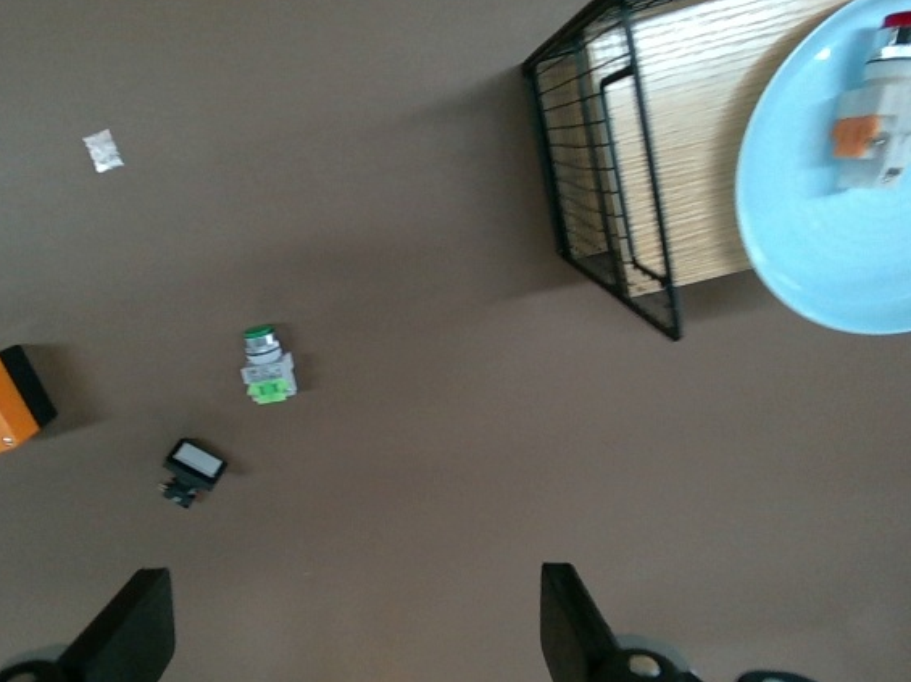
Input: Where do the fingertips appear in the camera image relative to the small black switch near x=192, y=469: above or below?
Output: below
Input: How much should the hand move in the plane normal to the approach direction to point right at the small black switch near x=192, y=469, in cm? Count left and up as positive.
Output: (+17.9, -8.7)
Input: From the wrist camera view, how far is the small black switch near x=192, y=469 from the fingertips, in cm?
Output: 44.2
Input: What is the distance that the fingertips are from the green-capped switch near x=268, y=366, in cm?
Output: 39.1
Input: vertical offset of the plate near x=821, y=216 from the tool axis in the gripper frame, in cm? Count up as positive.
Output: +11.8
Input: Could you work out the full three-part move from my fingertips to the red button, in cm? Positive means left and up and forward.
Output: (-25.8, +17.3, +17.5)
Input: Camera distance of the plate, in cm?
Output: 35.3
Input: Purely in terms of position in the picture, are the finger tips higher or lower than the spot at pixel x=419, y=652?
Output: higher
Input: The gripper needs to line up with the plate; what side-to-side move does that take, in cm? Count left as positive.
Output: -25.0
